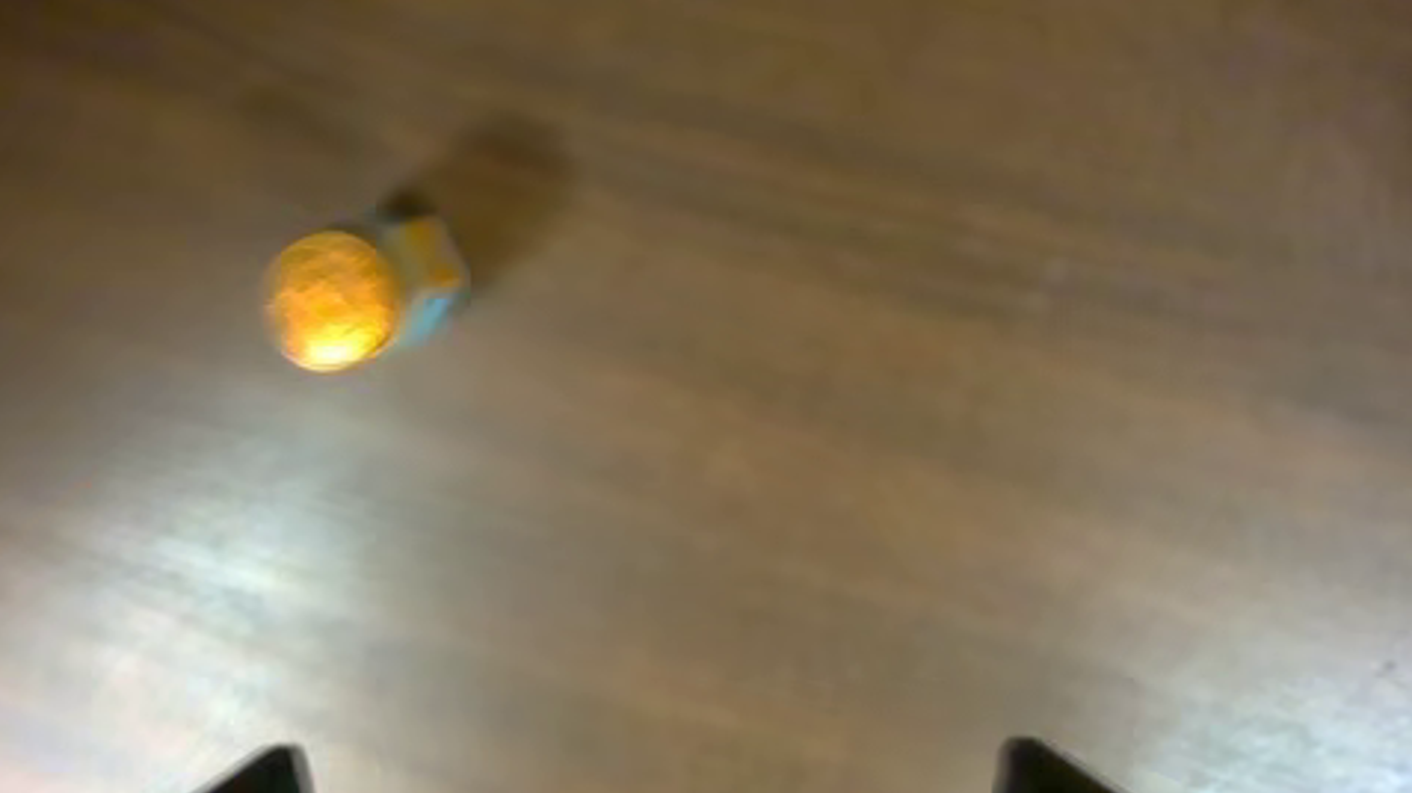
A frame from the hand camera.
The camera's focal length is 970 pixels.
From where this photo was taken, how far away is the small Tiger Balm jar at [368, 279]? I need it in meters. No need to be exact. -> 0.28 m
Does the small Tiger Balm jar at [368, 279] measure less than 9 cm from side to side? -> Yes
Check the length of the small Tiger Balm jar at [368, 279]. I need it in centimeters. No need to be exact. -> 6 cm
